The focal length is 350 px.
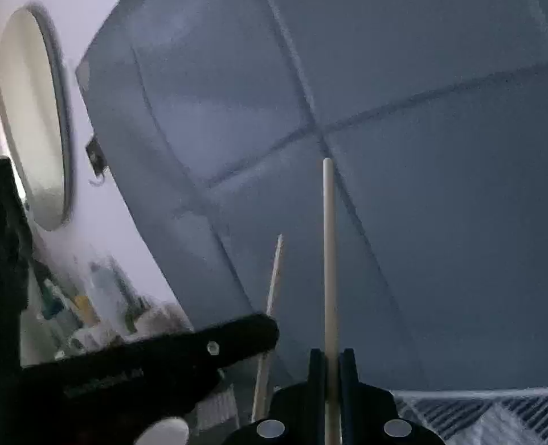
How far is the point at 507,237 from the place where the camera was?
23.1 centimetres

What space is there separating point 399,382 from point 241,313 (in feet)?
0.771

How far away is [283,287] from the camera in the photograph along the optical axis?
40.6 cm

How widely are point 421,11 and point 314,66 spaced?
0.333 feet

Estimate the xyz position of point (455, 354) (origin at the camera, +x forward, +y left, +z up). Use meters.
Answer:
(0.303, -0.184, -0.132)

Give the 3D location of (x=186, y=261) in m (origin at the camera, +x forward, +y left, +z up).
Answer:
(0.507, 0.131, -0.055)

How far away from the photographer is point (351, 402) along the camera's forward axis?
0.084 metres

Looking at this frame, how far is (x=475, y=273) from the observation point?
0.850 ft

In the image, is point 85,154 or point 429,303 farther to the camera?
point 85,154

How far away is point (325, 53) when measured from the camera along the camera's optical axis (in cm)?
26.7

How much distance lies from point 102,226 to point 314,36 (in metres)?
0.545

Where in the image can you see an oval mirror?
(35, 118)

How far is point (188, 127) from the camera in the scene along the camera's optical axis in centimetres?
39.4

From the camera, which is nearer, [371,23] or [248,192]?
[371,23]

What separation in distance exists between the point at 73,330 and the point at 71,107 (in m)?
0.590

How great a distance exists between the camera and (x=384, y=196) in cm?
28.5

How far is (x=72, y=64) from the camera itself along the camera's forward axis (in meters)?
0.505

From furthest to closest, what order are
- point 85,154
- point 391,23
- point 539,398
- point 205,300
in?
point 85,154, point 205,300, point 539,398, point 391,23
